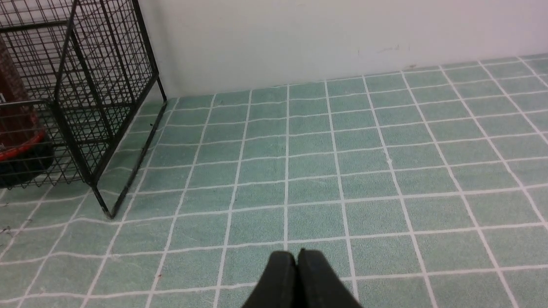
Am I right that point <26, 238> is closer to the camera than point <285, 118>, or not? Yes
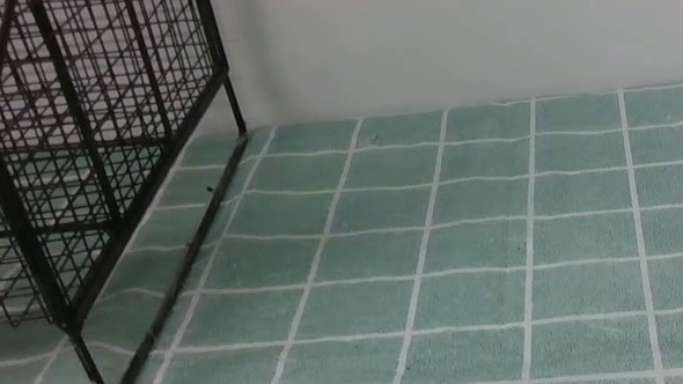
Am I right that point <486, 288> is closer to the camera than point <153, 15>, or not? Yes
